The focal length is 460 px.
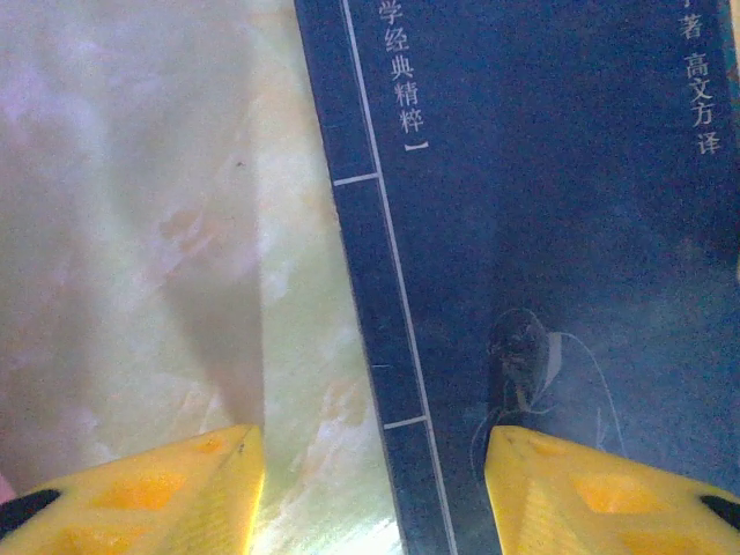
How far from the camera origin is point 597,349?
9.4 cm

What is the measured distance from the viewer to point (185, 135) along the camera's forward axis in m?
0.09

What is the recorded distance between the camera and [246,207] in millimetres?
93

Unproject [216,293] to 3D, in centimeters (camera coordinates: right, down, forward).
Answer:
(-3.2, 0.3, 9.3)

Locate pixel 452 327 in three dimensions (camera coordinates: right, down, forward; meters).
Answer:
(0.017, 0.010, 0.092)

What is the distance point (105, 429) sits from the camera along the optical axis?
92 mm

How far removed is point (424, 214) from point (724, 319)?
68 mm

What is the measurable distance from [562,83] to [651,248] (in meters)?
0.04

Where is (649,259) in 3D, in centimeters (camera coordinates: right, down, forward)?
(5.8, -0.4, 9.4)

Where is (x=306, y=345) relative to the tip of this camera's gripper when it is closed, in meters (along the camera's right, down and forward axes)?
(-0.014, -0.015, 0.001)

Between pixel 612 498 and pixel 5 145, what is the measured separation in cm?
12.6

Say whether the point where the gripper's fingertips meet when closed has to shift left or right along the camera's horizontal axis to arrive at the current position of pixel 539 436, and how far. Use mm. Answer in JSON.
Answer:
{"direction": "right", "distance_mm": 30}

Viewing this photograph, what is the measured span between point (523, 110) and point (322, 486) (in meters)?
0.09

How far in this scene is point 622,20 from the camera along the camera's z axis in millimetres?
92

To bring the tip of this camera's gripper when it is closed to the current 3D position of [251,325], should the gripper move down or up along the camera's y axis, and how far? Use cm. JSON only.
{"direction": "up", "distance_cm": 2.0}

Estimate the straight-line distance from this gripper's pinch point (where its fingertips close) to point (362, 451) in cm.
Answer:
0.9

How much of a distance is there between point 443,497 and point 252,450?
4.1 cm

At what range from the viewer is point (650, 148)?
93 mm

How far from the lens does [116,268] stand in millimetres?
91

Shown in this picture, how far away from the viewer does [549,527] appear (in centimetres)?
6.4

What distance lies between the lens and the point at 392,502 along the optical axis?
10.0cm

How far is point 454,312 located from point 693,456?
6.1 cm
